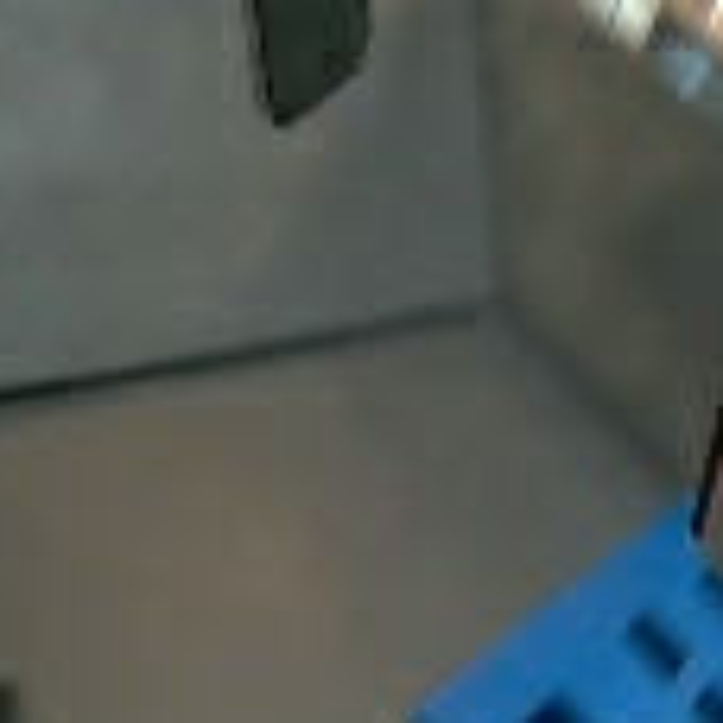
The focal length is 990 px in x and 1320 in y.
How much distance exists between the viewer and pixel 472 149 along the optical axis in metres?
0.627

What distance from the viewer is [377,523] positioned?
44.0cm

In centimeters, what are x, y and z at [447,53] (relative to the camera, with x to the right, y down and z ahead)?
(5.4, -14.1, 61.7)

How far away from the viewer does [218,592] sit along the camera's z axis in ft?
1.226

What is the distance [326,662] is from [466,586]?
87mm

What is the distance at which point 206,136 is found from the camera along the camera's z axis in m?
0.476

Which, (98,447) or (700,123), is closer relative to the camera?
(98,447)

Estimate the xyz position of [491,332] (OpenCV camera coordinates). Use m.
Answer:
(0.081, -0.013, 0.606)

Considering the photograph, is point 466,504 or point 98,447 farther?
point 466,504

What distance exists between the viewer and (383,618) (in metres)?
0.400

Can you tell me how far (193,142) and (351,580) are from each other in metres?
0.172

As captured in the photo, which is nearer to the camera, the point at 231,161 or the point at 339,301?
the point at 231,161

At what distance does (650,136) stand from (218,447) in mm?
299

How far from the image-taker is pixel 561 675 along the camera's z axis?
0.335 m

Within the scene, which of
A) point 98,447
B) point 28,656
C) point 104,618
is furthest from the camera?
point 98,447

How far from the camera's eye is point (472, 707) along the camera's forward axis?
1.011ft

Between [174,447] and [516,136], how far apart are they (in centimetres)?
30.0

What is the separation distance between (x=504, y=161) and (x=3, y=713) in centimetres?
46.8

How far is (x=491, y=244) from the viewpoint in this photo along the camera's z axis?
630mm

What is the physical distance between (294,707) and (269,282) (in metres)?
0.189

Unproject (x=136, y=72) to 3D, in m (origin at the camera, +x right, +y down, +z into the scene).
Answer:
(-0.097, -0.094, 0.452)

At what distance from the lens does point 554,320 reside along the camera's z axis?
1.982 feet

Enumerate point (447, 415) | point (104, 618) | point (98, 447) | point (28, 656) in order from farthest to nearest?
point (447, 415), point (98, 447), point (104, 618), point (28, 656)
